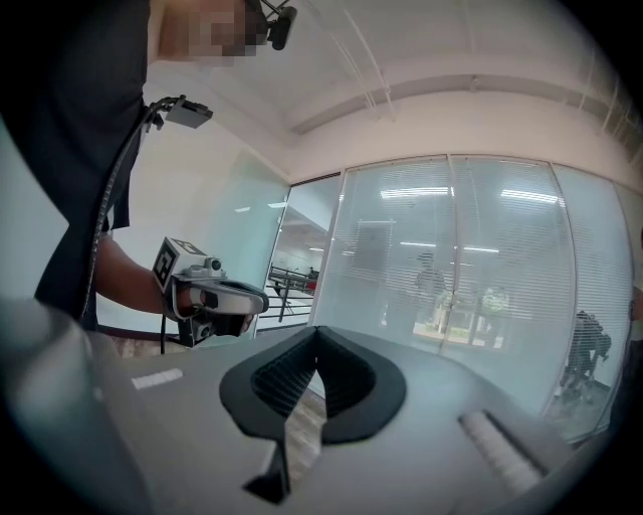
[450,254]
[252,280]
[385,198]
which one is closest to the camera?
[450,254]

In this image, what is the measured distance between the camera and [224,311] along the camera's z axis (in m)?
0.162

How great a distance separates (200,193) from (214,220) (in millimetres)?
314

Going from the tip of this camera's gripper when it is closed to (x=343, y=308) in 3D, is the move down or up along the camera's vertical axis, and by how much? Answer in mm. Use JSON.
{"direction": "down", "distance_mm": 408}

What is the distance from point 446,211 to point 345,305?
3.604ft

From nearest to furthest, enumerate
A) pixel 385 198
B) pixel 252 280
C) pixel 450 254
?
1. pixel 450 254
2. pixel 385 198
3. pixel 252 280

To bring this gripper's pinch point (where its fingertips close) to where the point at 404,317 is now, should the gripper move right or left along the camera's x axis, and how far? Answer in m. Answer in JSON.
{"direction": "right", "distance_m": 0.606}

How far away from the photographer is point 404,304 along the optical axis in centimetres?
97.5

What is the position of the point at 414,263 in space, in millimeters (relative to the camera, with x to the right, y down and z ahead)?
(692, 69, 1005)

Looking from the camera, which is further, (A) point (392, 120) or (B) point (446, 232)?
(A) point (392, 120)

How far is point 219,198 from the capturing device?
4.567 ft

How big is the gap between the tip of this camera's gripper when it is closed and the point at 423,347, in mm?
1161

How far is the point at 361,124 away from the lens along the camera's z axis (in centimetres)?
159.7

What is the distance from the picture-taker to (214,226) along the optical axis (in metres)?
1.392

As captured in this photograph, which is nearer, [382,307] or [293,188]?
[382,307]

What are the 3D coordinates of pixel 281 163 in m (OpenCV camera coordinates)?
(-0.561, -1.331, 2.018)

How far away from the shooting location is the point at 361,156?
146.7 cm

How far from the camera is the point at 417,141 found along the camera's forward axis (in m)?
1.134

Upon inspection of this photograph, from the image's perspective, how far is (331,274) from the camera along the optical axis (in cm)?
137.7

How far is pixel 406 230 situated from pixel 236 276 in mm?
1782

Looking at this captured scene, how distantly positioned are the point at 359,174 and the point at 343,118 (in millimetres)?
1253

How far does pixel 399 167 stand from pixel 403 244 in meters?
0.770

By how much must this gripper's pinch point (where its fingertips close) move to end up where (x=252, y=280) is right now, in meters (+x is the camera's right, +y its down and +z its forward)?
(-0.826, 0.277, 1.674)

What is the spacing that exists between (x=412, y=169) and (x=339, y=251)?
102.8cm

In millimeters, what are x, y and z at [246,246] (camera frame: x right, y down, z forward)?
(-867, -79, 1697)

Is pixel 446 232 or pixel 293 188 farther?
pixel 293 188

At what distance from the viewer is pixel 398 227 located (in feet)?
3.721
